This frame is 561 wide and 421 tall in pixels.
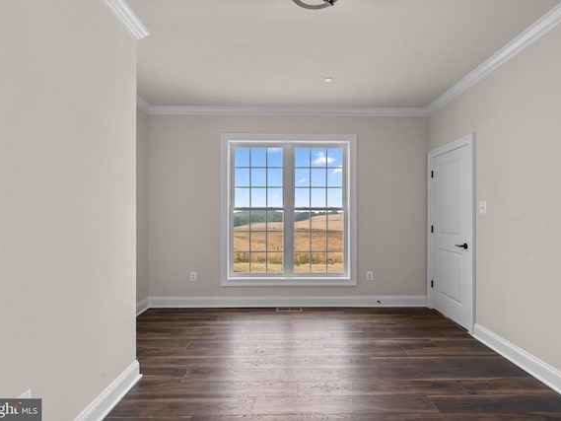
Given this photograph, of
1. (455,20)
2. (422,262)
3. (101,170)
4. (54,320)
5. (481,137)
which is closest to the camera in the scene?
(54,320)

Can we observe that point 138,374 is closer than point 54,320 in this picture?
No

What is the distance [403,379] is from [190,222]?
334cm

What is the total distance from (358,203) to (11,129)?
13.8ft

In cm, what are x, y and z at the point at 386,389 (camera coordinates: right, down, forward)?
(77, 130, 268)

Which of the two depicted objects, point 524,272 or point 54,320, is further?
point 524,272

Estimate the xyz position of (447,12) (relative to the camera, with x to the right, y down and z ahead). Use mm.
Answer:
(1215, -1444, 2688)

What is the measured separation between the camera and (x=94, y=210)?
7.44ft

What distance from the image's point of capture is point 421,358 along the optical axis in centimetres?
327

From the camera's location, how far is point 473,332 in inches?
151

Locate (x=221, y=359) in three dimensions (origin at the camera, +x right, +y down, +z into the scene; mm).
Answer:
(-517, 1304, 3274)

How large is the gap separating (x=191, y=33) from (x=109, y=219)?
5.37ft

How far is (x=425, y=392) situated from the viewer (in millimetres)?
2624

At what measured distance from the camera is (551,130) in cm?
275

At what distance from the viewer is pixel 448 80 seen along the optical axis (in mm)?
4026

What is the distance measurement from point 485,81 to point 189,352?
3.88 meters

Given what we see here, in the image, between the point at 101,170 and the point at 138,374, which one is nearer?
the point at 101,170

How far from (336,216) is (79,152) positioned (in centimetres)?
374

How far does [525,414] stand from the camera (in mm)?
2336

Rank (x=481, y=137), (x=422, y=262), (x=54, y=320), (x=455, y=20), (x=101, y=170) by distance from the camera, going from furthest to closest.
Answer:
(x=422, y=262), (x=481, y=137), (x=455, y=20), (x=101, y=170), (x=54, y=320)

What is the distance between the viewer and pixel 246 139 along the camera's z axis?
5145 mm

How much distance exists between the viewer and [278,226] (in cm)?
528

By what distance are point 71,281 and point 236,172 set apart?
341cm
